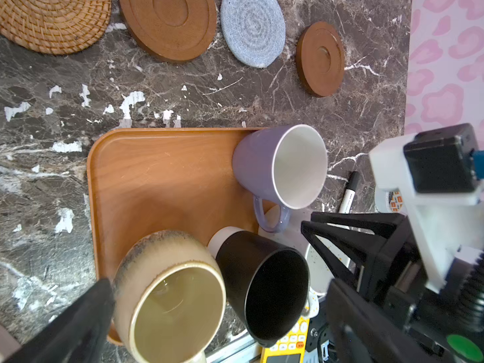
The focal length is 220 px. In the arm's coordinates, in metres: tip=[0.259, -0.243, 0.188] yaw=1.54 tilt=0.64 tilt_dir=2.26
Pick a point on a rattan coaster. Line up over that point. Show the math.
Rattan coaster: pixel (39, 3)
Where the gripper would land: (136, 205)
Error right in the image ≈ -0.078 m
Error up in the image ≈ 0.177 m
Image right, in the arm's axes = (cos(yaw), sin(yaw)) = (cos(1.54), sin(1.54)) = (0.031, 1.000)
Image up, in the arm's axes = (-sin(yaw), cos(yaw)) = (-1.000, 0.031)
Move = error right · image right + error up · image up = -0.078 · (0.031, 1.000) + 0.177 · (-1.000, 0.031) = (-0.179, -0.073) m
New position = tip + move = (0.259, -0.243) + (-0.179, -0.073) = (0.080, -0.316) m
Distance to move = √((-0.179)² + (-0.073)²) = 0.193 m
Lined up to begin with (within 0.02 m)? 0.193 ≥ 0.02, so no
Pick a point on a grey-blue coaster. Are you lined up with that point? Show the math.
Grey-blue coaster: pixel (253, 22)
Where the gripper would land: (136, 205)
Error right in the image ≈ 0.152 m
Error up in the image ≈ 0.217 m
Image right, in the arm's axes = (cos(yaw), sin(yaw)) = (cos(1.54), sin(1.54)) = (0.031, 1.000)
Image up, in the arm's axes = (-sin(yaw), cos(yaw)) = (-1.000, 0.031)
Move = error right · image right + error up · image up = 0.152 · (0.031, 1.000) + 0.217 · (-1.000, 0.031) = (-0.212, 0.159) m
New position = tip + move = (0.259, -0.243) + (-0.212, 0.159) = (0.047, -0.084) m
Distance to move = √((-0.212)² + 0.159²) = 0.265 m
Lined up (within 0.02 m)? 0.265 ≥ 0.02, so no
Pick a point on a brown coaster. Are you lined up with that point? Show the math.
Brown coaster: pixel (167, 11)
Where the gripper would land: (136, 205)
Error right in the image ≈ 0.035 m
Error up in the image ≈ 0.200 m
Image right, in the arm's axes = (cos(yaw), sin(yaw)) = (cos(1.54), sin(1.54)) = (0.031, 1.000)
Image up, in the arm's axes = (-sin(yaw), cos(yaw)) = (-1.000, 0.031)
Move = error right · image right + error up · image up = 0.035 · (0.031, 1.000) + 0.200 · (-1.000, 0.031) = (-0.199, 0.041) m
New position = tip + move = (0.259, -0.243) + (-0.199, 0.041) = (0.060, -0.202) m
Distance to move = √((-0.199)² + 0.041²) = 0.203 m
Lined up (within 0.02 m)? 0.203 ≥ 0.02, so no
